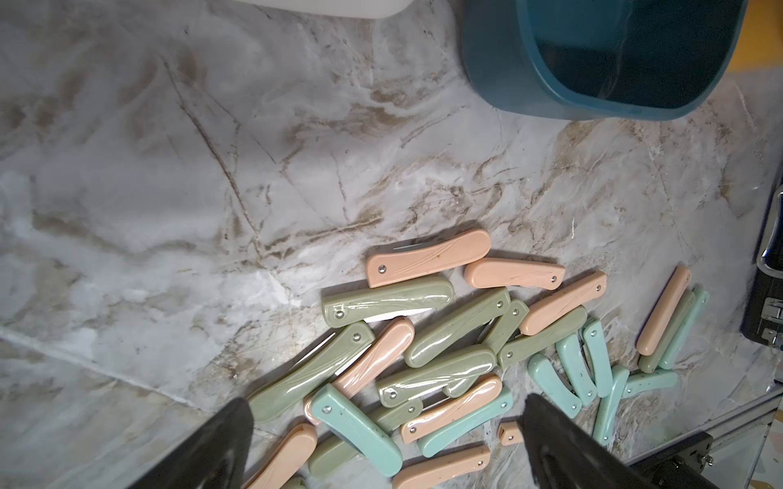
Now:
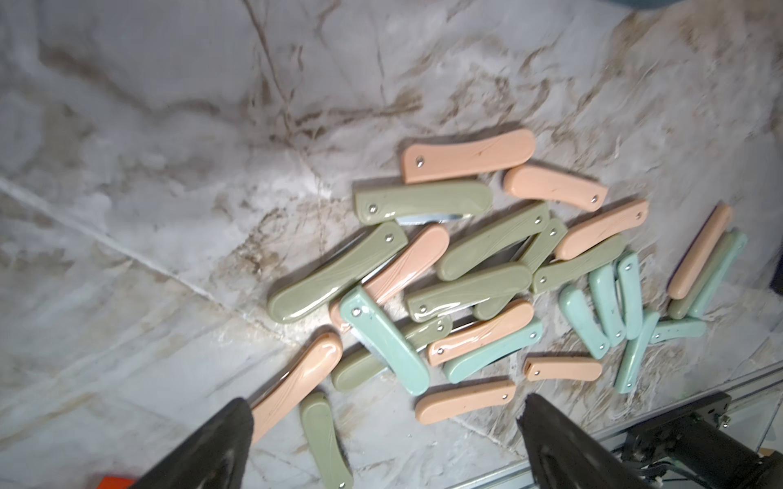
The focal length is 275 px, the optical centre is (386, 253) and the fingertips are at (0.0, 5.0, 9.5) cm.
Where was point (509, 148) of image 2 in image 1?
[466, 249]
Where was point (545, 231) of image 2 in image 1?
[507, 313]
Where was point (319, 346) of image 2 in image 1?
[294, 437]
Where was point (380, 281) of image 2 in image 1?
[351, 375]
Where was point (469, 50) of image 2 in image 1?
[424, 168]
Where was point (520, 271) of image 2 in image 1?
[483, 355]
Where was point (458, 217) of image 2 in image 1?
[422, 310]
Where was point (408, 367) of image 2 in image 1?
[380, 452]
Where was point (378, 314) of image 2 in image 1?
[348, 408]
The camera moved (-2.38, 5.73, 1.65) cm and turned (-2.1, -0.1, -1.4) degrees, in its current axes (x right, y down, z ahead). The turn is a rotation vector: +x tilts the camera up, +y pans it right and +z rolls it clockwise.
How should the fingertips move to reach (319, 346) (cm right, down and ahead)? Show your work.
In image 1: (294, 437)
Lens distortion: small
Corrected for the turn = (294, 437) rotated by (2.1, 0.1, 1.4) degrees = (292, 420)
Parallax in y = 420 - 346 = 74 px
Pixels from centre = 420 - 253 = 167 px
Depth = (focal length · move down - pixels from centre · move ahead) / parallax = (275 · 5.73 - 167 · 1.65) / 74 = (1575.75 - 275.55) / 74 = 1300.2 / 74 = 17.6 cm
Right of the camera ≈ -4.3 cm
Down from the camera ≈ 5.5 cm
Offset = (right, down, depth) - fingertips = (-4.3, 5.5, 17.6) - (0.0, 5.0, 9.5) = (-4.3, 0.5, 8.1) cm
Is that point where the fingertips would close? no
